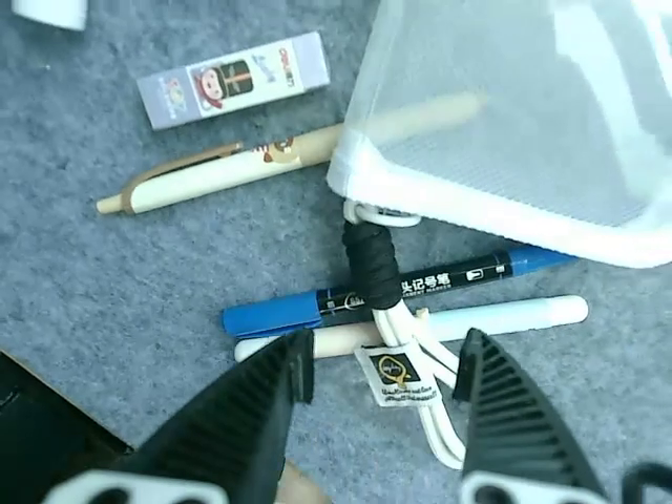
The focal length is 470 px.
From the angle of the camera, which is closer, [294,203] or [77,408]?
[294,203]

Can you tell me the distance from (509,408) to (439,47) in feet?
0.393

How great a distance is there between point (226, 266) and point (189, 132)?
0.053 m

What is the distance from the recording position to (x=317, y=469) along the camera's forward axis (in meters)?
0.227

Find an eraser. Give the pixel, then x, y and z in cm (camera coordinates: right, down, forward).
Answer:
[233, 80], at (-3.6, -5.4, 15.0)

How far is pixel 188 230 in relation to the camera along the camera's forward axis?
0.185 m

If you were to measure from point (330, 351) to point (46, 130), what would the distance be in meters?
0.135

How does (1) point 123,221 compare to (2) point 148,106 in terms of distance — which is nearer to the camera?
(2) point 148,106

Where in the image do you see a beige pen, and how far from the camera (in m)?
(221, 172), 0.169 m

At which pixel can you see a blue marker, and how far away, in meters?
(419, 289), 0.182 meters

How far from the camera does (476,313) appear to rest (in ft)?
0.618

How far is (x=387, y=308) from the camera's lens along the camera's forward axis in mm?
170

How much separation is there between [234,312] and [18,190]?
0.093 m

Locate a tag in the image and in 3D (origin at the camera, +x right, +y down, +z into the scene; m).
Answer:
(392, 376), at (0.017, 0.049, 0.186)

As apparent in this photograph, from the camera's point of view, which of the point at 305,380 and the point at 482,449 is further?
the point at 305,380

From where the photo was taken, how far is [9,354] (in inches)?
8.14

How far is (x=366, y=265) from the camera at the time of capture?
0.165m

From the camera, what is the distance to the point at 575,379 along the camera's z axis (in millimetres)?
207

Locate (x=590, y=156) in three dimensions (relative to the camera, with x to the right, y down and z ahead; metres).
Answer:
(0.088, -0.035, 0.173)

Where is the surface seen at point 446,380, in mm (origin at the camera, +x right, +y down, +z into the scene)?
(41, 53, 195)

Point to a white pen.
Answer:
(471, 320)

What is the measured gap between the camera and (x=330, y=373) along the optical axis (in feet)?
0.680
